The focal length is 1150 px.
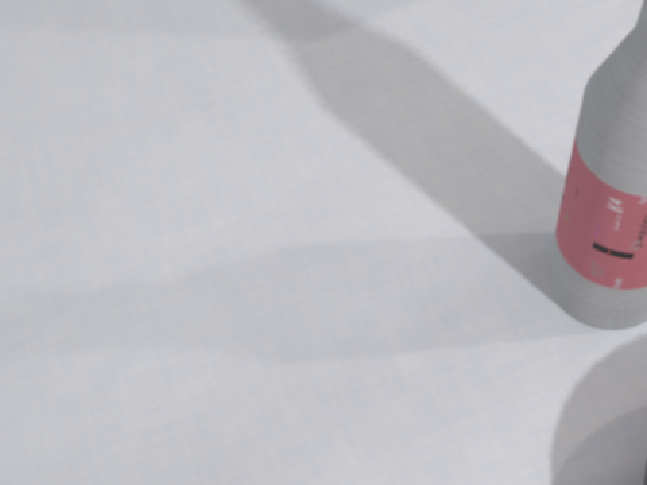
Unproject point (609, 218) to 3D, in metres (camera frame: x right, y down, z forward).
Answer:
(0.124, -0.010, 0.496)

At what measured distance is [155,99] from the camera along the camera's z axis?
2.194 ft

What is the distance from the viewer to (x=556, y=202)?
61.4 centimetres

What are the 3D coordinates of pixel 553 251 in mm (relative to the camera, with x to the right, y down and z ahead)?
(113, 4, 566)

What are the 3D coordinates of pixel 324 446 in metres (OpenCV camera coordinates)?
(0.000, 0.097, 0.546)

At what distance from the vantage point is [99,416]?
0.561 metres

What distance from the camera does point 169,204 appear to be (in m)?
0.628

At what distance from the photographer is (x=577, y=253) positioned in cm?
53.3

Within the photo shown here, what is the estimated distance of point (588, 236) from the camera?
0.516 metres

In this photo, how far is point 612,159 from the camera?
46.6 cm

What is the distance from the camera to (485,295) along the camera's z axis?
0.586 m

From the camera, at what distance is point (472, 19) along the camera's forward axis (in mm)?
689
